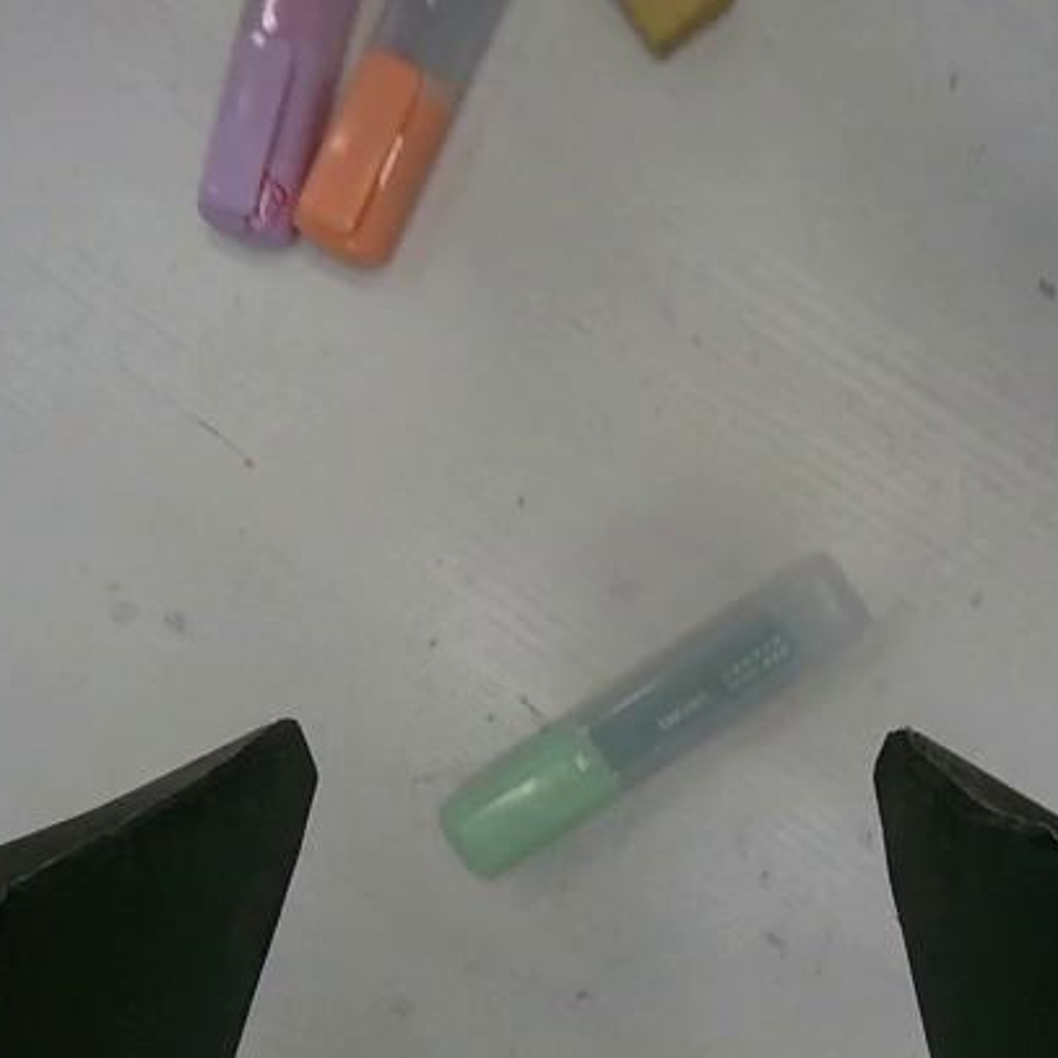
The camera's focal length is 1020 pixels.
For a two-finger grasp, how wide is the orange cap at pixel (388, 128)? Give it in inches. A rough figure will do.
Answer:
1 inch
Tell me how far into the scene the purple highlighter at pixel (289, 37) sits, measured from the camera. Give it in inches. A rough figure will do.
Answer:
9 inches
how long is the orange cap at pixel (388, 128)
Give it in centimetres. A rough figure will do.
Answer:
4 centimetres
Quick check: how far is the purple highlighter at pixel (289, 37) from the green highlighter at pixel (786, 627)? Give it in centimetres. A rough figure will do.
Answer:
18 centimetres
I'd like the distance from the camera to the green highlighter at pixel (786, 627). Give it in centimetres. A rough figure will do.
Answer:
25 centimetres
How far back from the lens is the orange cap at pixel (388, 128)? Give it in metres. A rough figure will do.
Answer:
0.23 metres
